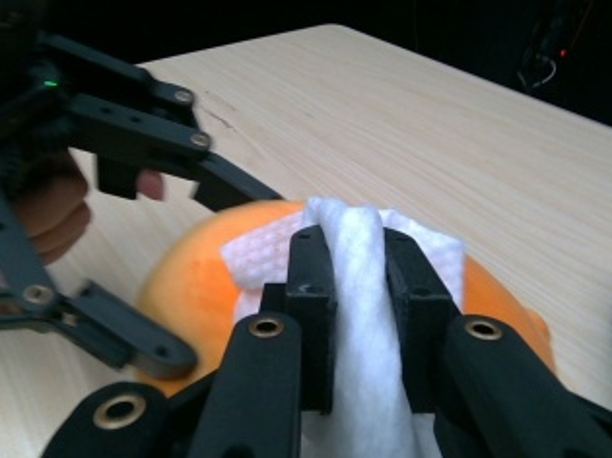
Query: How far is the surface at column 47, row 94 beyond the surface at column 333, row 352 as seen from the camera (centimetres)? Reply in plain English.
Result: 5.8 cm.
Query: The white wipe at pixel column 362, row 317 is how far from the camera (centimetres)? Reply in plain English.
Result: Looks like 8.1 cm.
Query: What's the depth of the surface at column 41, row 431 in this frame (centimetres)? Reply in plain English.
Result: The camera is 19.5 cm from the surface at column 41, row 431.
